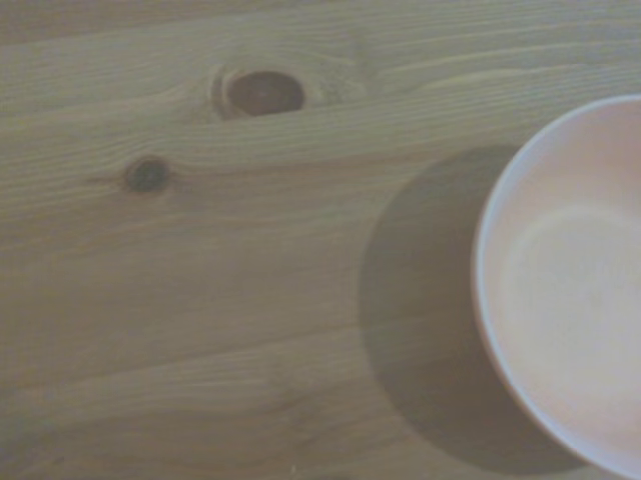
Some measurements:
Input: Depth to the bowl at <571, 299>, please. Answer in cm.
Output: 25.1 centimetres.
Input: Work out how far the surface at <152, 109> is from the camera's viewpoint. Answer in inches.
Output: 10.1 inches.
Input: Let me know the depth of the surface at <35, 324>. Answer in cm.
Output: 23.5 centimetres.
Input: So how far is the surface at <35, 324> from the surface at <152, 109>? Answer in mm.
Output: 97 millimetres.
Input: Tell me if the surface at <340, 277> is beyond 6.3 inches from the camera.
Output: Yes.
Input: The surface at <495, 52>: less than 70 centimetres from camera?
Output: Yes.
